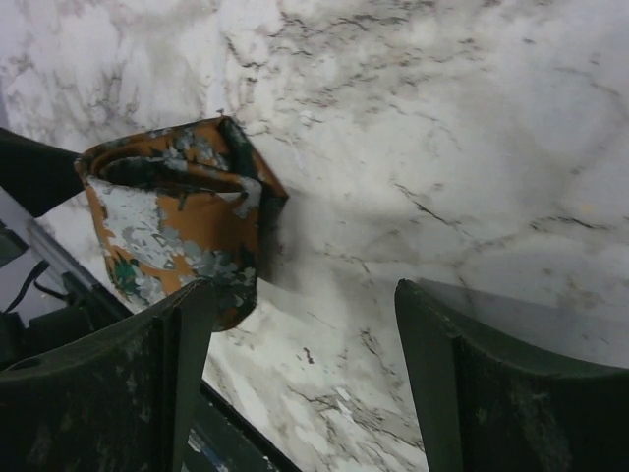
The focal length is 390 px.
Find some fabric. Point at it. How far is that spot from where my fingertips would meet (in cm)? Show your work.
Where the fingertips would meet: pixel (302, 289), depth ≈ 14.9 cm
Fabric: pixel (182, 196), depth ≈ 15.9 cm
Forward = object depth − fingertip depth = 15.9 − 14.9 = 1.0 cm
Right of the fingertips ≈ -5.0 cm
Down from the fingertips ≈ -3.7 cm
Straight-line distance = √(forward² + right² + down²) = √(1.0² + (-5.0)² + (-3.7)²) = 6.3 cm
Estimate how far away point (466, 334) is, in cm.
8.8
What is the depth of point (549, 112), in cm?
10.4
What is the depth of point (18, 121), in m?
0.50
